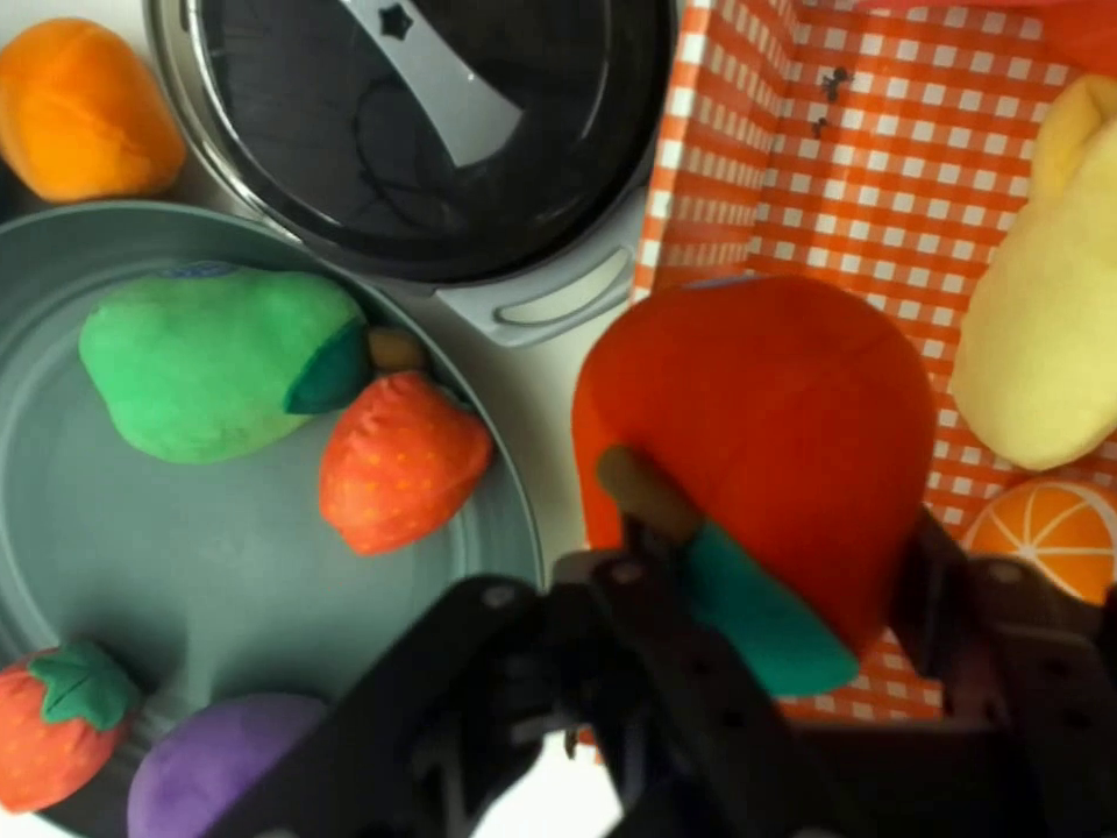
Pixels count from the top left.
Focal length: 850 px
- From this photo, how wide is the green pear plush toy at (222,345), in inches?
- 3.0 in
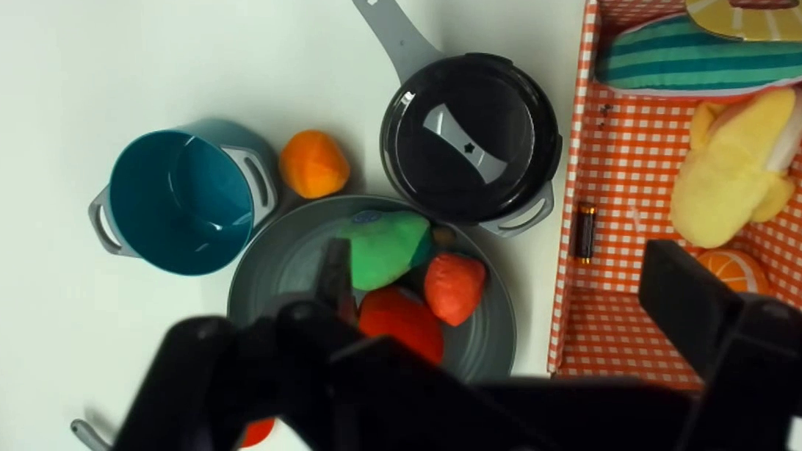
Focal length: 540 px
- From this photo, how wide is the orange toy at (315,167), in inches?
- 2.0 in
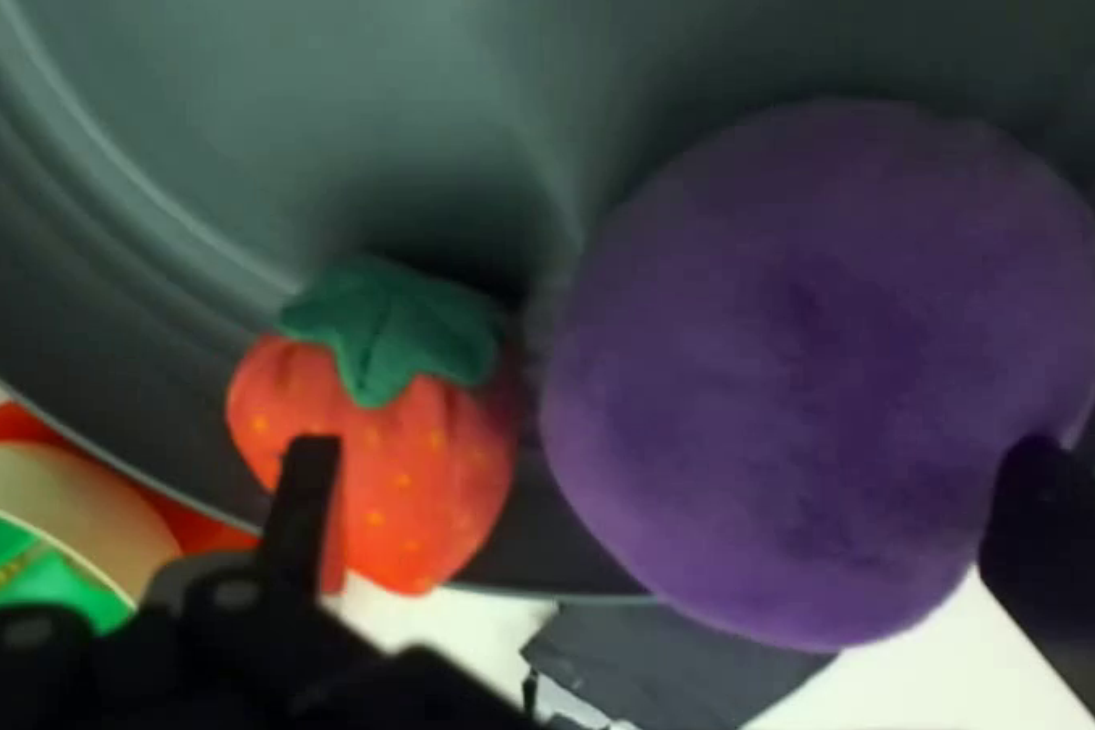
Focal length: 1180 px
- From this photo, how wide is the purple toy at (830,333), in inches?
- 2.4 in
